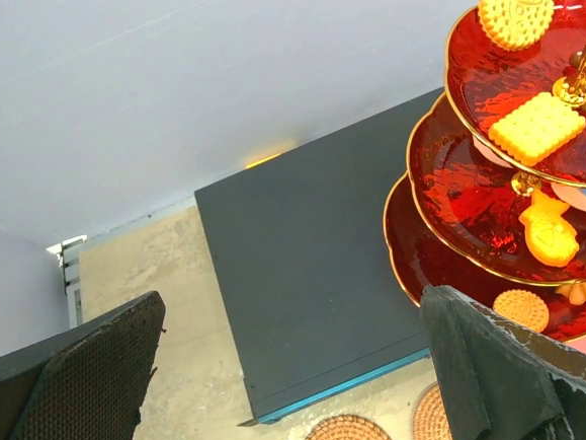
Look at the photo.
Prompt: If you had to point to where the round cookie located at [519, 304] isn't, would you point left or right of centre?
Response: Left.

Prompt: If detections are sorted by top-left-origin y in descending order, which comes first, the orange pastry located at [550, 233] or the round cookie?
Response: The round cookie.

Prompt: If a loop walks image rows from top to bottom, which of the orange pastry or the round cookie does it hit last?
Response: The round cookie.

